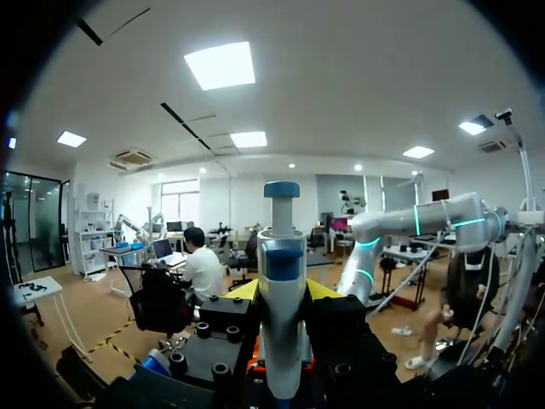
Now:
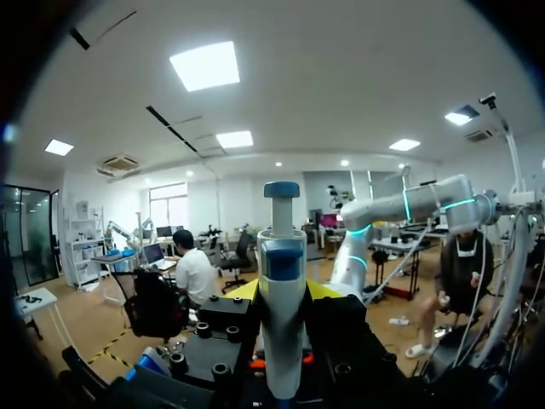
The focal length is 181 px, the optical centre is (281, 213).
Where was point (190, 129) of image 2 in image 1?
[204, 127]
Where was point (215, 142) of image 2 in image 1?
[228, 141]
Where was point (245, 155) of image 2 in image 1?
[259, 155]
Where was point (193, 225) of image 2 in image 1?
[204, 222]
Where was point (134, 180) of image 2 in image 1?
[147, 174]
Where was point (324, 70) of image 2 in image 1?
[341, 74]
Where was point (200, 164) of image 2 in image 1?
[213, 161]
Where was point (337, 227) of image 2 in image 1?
[347, 232]
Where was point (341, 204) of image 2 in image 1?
[353, 211]
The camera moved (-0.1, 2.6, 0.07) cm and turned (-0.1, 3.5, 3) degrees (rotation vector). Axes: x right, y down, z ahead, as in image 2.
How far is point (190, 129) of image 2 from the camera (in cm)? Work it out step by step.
Same point in image 1: (204, 127)
Lens distortion: too large to triangulate
Depth by eye ≈ 233.3 cm
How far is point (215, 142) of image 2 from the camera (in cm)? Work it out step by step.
Same point in image 1: (228, 141)
Lens distortion: too large to triangulate
Depth by eye ≈ 301.6 cm
